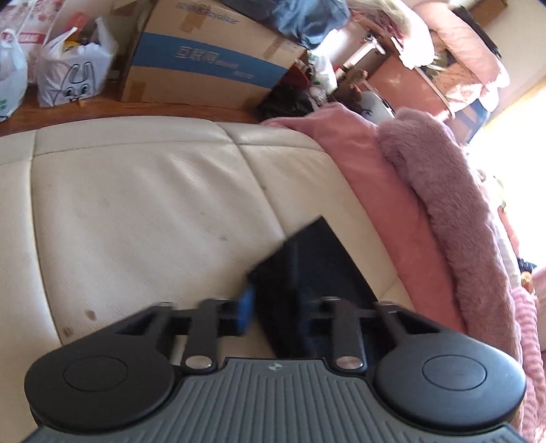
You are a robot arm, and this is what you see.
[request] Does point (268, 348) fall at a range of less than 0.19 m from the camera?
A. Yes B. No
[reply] A
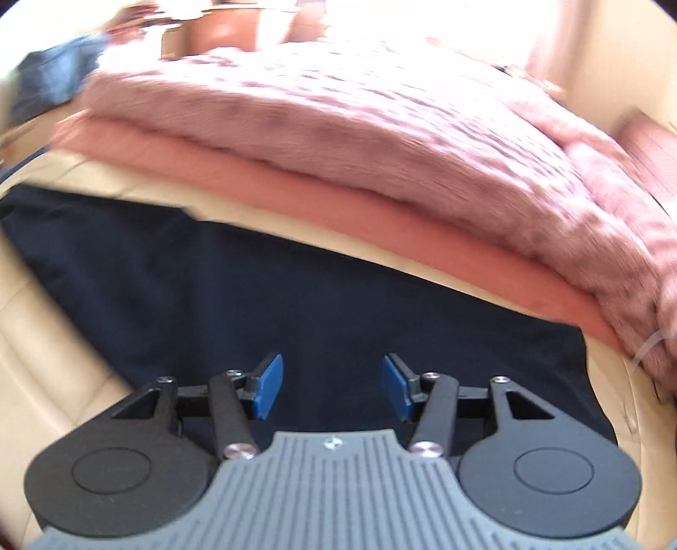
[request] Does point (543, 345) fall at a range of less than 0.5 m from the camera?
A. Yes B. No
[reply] A
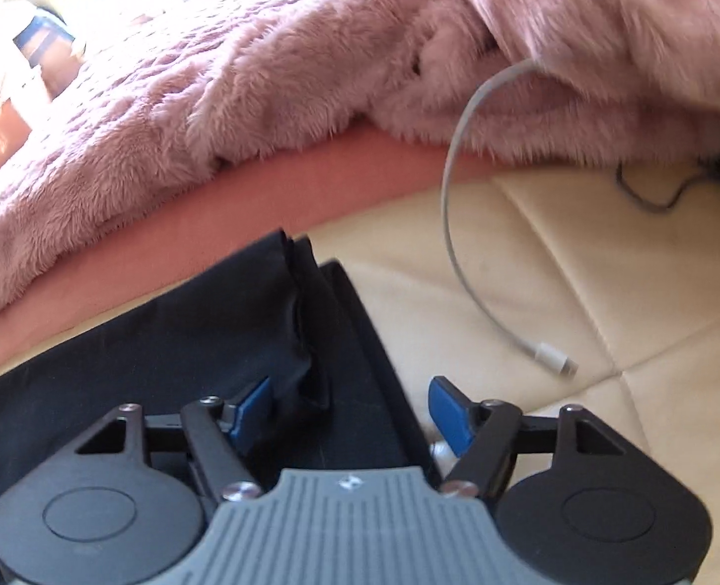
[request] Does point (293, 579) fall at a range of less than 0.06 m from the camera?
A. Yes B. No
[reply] A
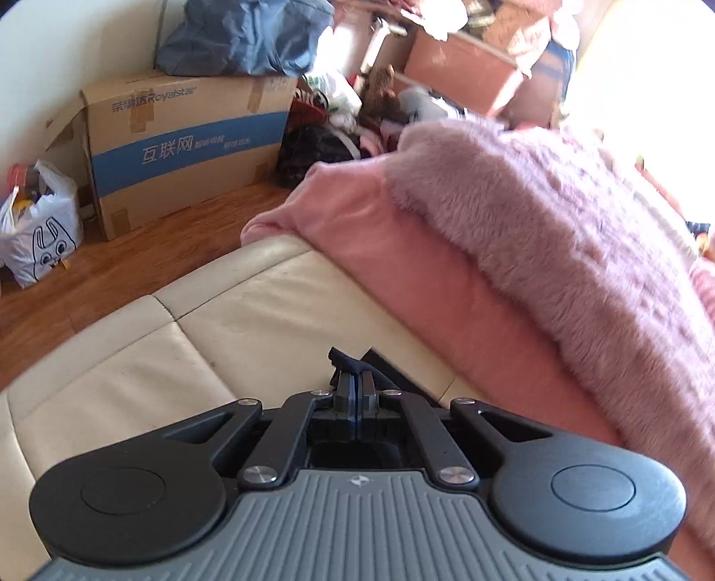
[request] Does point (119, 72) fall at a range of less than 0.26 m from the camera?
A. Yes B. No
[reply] B
